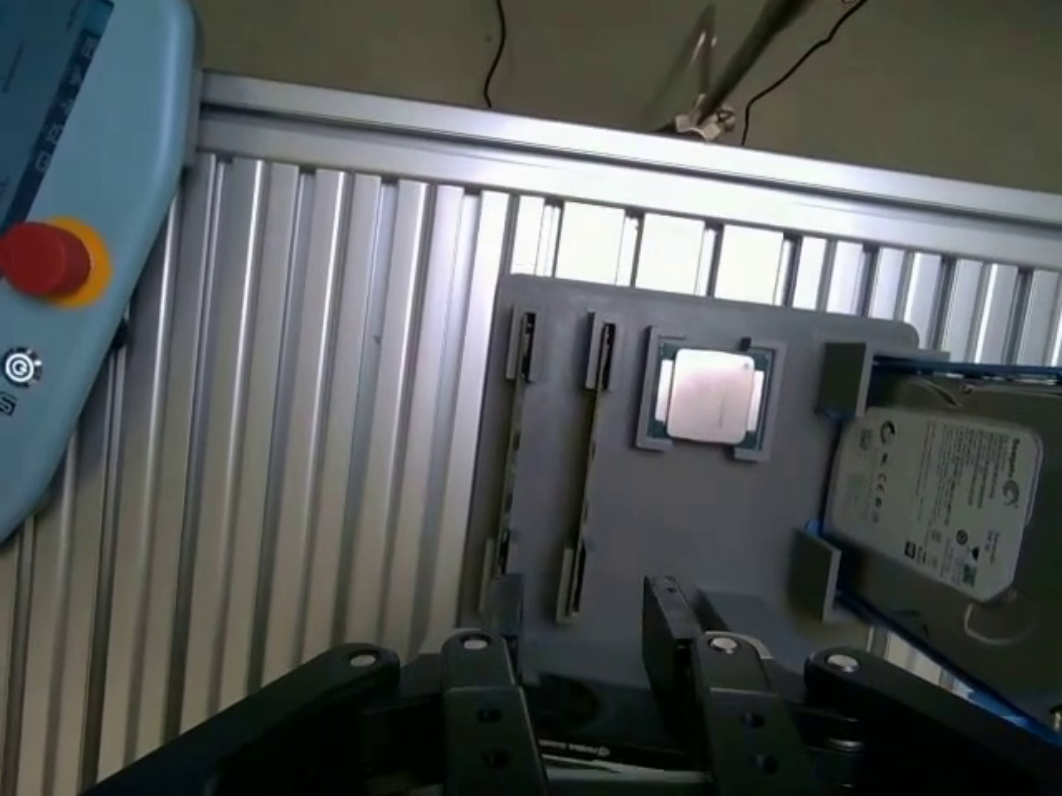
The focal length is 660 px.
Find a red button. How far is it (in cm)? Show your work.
Pixel: (45, 261)
Endpoints: (45, 224), (45, 296)
Apparent span = 296 - 224 = 72 px
Real span: about 2.8 cm
Distance from the camera = focal length * real span / apparent span = 660 * 2.8 / 72 = 25.7 cm
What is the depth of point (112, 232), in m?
0.270
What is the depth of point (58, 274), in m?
0.254
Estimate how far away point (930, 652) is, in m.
0.236
